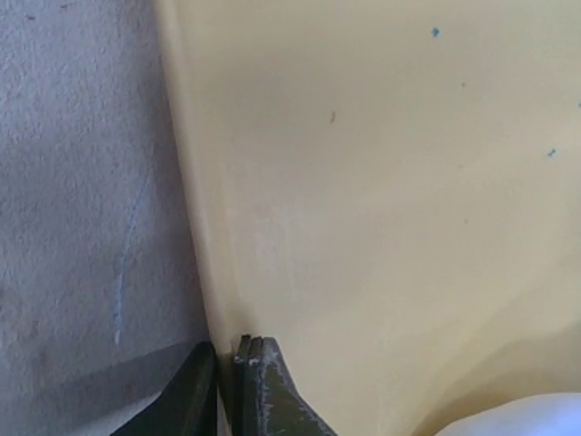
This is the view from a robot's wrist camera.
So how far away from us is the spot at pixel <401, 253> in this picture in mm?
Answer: 165
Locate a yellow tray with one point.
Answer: <546, 87>
